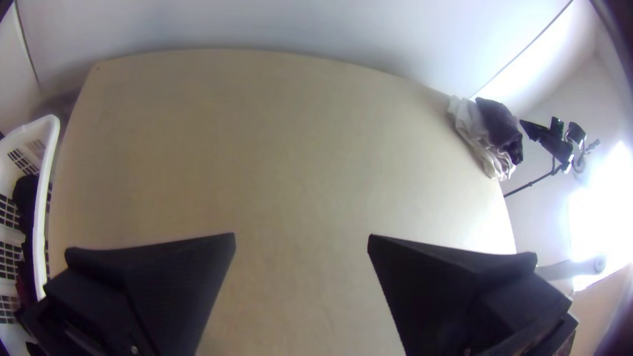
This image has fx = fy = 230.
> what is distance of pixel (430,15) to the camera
approximately 18.3 inches
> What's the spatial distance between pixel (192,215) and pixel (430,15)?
approximately 31.1 inches
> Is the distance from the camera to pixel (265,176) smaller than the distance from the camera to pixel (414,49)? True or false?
true
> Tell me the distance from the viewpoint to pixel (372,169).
approximately 15.9 inches
